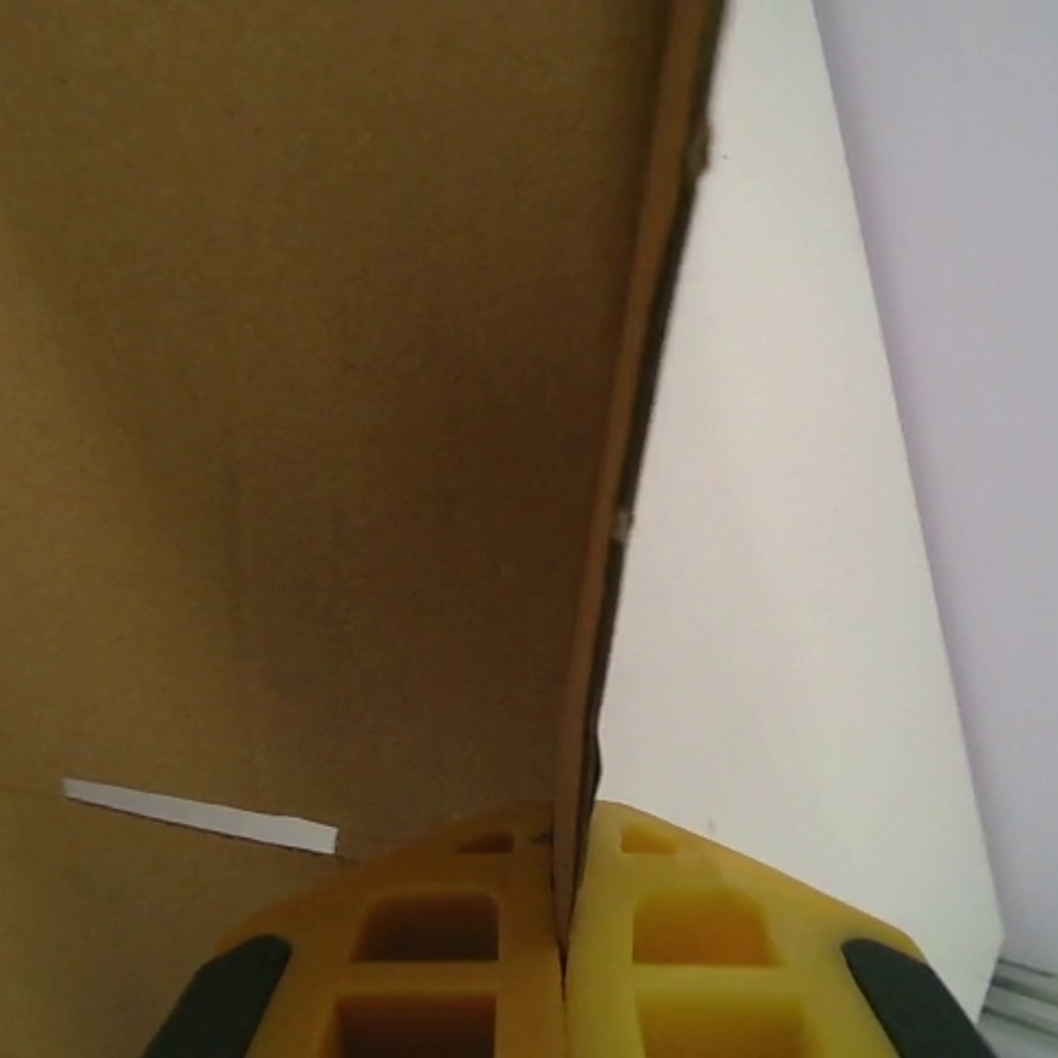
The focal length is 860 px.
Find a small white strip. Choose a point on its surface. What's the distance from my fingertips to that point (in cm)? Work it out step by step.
Where the fingertips would meet: at (576, 854), depth ≈ 9.4 cm
Small white strip: at (197, 818), depth ≈ 15.7 cm
Forward = object depth − fingertip depth = 15.7 − 9.4 = 6.3 cm
Right of the fingertips ≈ -6.9 cm
Down from the fingertips ≈ 1.8 cm
Distance = √(forward² + right² + down²) = √(6.3² + (-6.9)² + 1.8²) = 9.5 cm
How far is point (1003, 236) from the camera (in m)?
0.380
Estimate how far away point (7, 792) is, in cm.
14.3
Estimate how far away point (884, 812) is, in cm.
42.0
